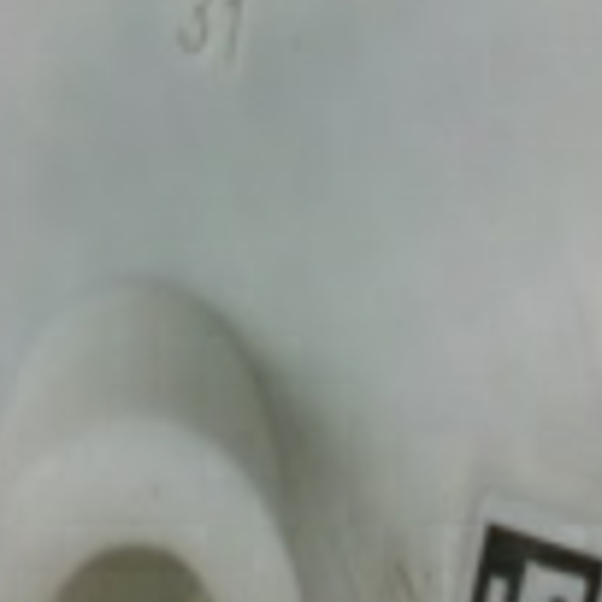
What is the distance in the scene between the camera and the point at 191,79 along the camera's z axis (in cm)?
13.0

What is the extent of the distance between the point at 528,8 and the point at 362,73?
0.024 meters

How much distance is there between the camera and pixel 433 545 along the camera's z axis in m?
0.151

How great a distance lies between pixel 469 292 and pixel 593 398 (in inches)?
0.90

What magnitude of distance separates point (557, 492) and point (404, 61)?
0.048m

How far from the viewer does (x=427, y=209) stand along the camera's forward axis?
14.0 centimetres

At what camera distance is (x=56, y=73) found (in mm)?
127

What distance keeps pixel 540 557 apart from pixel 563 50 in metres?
0.047

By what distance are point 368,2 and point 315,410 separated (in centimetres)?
3.6

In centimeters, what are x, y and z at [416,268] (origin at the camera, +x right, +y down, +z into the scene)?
(1.7, -0.3, 14.1)

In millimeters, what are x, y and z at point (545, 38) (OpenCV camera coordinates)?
(35, -21, 137)

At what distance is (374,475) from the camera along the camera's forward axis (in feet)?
0.483

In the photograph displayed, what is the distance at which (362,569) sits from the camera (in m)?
0.150

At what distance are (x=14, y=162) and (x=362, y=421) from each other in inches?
2.24

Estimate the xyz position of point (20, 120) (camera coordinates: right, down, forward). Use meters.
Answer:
(-0.039, -0.014, 0.127)

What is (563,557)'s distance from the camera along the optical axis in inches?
6.11

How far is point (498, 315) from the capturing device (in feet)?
0.475

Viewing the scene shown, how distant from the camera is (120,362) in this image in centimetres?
12.9
